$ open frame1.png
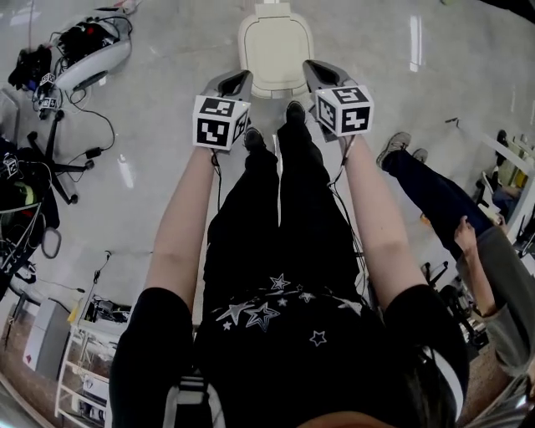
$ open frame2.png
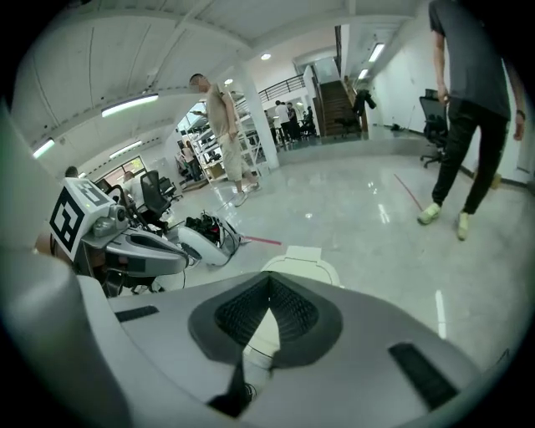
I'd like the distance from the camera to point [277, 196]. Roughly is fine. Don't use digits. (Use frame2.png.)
one hundred sixty-three centimetres

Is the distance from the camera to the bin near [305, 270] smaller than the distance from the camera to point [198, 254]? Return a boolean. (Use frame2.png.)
true

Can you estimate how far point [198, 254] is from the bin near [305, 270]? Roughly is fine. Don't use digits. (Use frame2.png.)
seventy-five centimetres

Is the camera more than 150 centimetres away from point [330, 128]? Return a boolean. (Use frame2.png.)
true

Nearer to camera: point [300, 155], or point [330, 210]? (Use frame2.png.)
point [330, 210]

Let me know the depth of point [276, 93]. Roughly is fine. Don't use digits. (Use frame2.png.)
six hundred one centimetres

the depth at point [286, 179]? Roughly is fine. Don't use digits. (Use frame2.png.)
two hundred three centimetres

